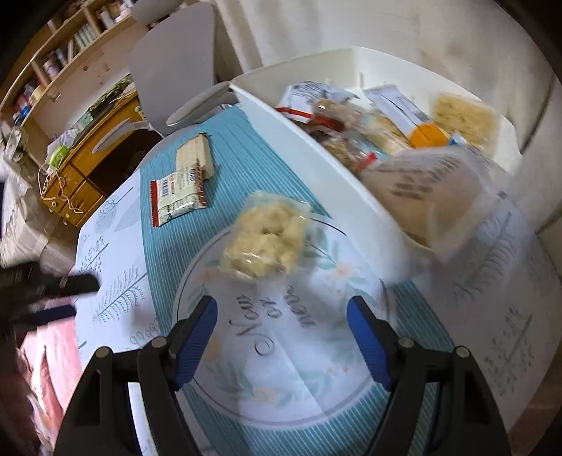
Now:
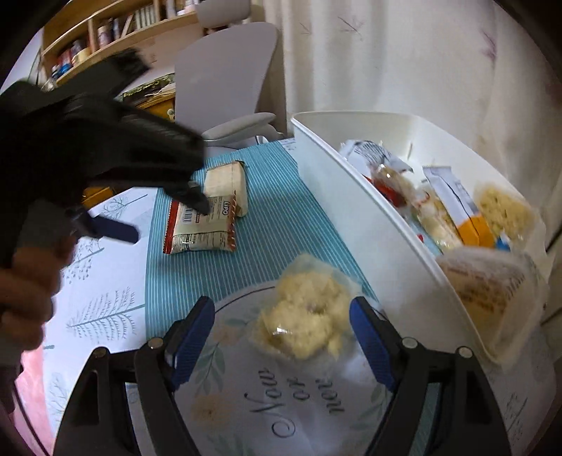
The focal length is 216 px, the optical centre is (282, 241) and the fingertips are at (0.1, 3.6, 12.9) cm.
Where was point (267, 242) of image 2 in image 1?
[231, 191]
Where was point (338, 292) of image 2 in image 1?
[290, 215]
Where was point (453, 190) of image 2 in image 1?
[397, 104]
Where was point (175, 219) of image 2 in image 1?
[157, 196]
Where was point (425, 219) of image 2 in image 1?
[372, 137]
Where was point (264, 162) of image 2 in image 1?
[224, 126]
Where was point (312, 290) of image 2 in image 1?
[264, 218]
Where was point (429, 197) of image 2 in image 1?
[373, 117]
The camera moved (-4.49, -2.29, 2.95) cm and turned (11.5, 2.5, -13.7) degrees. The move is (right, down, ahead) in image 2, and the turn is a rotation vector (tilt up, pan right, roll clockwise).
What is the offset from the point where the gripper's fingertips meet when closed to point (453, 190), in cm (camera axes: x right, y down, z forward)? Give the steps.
Match in image 1: (397, 104)
Lens distortion: too large to triangulate
Depth by eye: about 18.1 cm
Right of the camera: about 19.4 cm
Down from the camera: about -5.7 cm
From the fingertips = (right, down, depth) - fingertips = (19.4, -5.7, 18.1) - (0.1, 3.6, 12.9) = (19.3, -9.3, 5.2) cm
Between the fingers? no
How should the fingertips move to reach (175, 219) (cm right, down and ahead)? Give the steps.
Match in image 1: (157, 196)
Lens distortion: too large to triangulate
Depth by eye: about 22.4 cm
Right of the camera: about -12.1 cm
Down from the camera: about -2.5 cm
From the fingertips = (right, down, depth) - fingertips = (-12.1, -2.5, 22.4) - (0.1, 3.6, 12.9) = (-12.2, -6.1, 9.5) cm
Between the fingers? no
